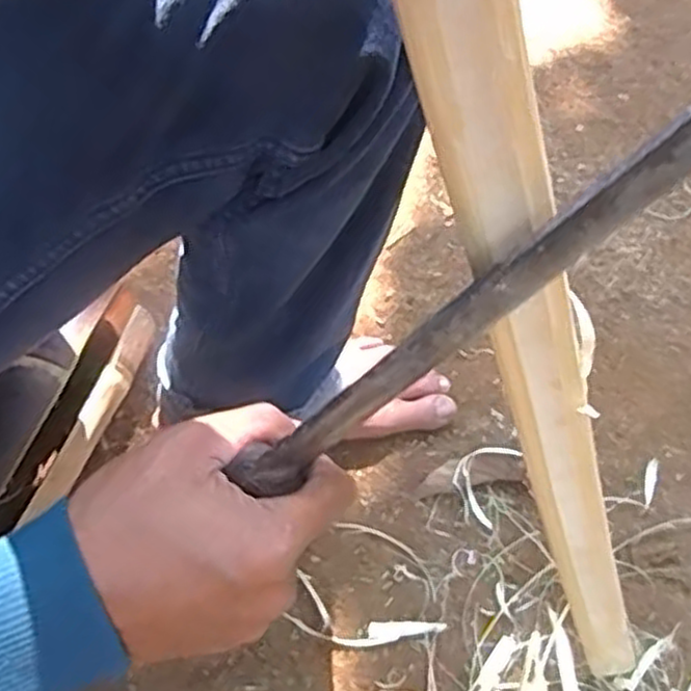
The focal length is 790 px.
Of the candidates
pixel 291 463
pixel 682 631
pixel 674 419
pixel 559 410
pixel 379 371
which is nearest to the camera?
pixel 379 371

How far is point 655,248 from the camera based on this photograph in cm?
74.0

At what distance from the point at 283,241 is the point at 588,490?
0.662ft

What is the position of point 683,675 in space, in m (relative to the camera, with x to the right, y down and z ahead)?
(0.251, 0.245, 0.564)

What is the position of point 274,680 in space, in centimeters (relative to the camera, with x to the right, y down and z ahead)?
(-5.0, 24.3, 57.7)

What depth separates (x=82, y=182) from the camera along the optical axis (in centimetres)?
35.3

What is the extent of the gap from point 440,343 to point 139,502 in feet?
0.386

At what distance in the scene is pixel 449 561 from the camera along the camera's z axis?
61.4 centimetres

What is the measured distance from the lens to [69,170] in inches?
13.79

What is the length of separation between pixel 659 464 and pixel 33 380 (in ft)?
1.603

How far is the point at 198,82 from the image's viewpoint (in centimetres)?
31.2

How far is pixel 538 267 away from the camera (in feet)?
0.861

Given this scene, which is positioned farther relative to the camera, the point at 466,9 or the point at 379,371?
the point at 379,371

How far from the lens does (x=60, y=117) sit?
1.103ft

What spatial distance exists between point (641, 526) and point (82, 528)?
0.484 meters

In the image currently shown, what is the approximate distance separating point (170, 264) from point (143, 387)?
0.425ft

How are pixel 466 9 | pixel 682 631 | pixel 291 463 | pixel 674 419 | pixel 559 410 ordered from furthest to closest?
pixel 674 419 → pixel 682 631 → pixel 559 410 → pixel 291 463 → pixel 466 9

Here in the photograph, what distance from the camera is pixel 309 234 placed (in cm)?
40.5

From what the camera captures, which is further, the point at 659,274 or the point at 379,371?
the point at 659,274

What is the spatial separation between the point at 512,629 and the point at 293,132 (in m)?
0.430

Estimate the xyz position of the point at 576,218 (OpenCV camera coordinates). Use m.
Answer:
(0.074, -0.041, 0.248)

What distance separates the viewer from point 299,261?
0.427 meters

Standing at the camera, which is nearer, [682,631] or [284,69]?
[284,69]
